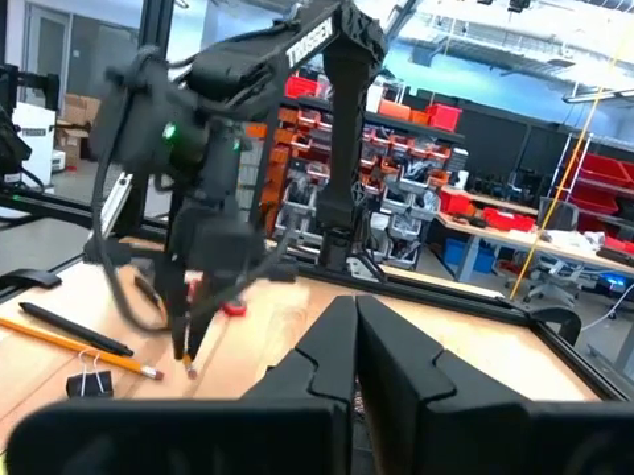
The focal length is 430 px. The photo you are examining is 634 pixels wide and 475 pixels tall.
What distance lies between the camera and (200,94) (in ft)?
1.166

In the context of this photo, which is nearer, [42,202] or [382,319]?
[382,319]

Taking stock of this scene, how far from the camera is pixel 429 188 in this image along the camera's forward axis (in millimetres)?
2081

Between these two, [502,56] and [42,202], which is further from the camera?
[502,56]

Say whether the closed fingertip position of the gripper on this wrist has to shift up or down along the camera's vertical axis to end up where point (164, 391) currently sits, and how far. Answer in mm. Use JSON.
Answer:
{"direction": "down", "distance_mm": 115}

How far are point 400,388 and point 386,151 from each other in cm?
206.3

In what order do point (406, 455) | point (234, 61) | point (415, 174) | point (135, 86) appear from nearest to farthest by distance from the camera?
point (406, 455) → point (135, 86) → point (234, 61) → point (415, 174)

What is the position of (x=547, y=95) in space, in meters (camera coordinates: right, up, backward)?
(2.140, 1.319, -3.978)

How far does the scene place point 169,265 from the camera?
1.144 ft

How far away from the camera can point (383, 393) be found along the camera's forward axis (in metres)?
0.076

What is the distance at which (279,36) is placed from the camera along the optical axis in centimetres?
41.9

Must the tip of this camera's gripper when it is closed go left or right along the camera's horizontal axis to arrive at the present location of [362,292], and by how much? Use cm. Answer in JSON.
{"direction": "right", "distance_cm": 6.6}

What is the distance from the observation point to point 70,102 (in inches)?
139.30

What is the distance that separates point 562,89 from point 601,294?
1.907 metres

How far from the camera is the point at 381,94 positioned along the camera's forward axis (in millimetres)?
2073

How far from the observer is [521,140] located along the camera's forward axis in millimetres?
3775

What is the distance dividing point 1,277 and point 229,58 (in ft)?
1.189

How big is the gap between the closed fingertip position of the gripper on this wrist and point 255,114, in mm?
304

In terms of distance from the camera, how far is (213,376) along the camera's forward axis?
1.327ft

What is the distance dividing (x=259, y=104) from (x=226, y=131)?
0.040m

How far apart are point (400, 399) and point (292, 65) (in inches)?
15.80

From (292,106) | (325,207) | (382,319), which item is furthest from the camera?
(292,106)

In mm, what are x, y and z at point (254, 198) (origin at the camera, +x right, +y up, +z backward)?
(-352, 219, -2405)

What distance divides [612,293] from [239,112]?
13.669ft

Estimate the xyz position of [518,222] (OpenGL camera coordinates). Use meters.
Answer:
(1.058, 0.080, -2.256)

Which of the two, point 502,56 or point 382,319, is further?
point 502,56

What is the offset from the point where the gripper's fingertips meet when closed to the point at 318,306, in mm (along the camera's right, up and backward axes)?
(-6, -81, -507)
